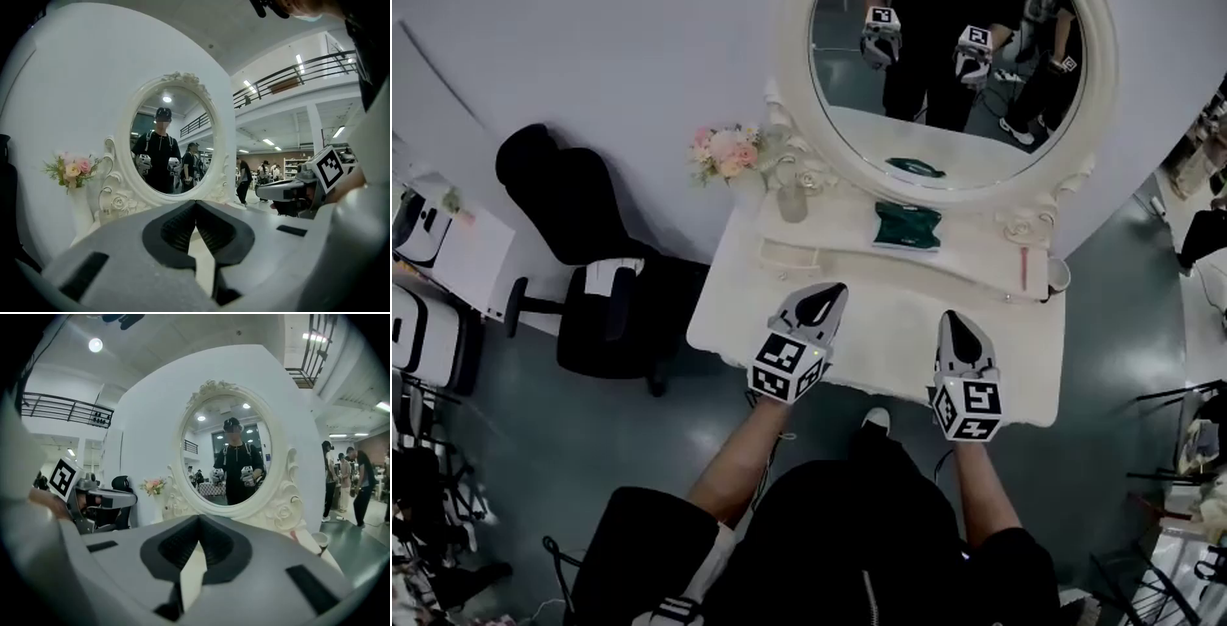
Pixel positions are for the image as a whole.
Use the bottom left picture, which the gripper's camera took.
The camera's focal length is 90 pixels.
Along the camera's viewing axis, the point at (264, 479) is 332 mm out.
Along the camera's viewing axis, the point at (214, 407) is 454 mm out.
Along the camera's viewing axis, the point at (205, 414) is 482 mm out.
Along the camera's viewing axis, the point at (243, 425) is 386 mm out.
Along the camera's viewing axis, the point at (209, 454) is 480 mm out.
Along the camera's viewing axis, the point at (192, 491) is 476 mm out.
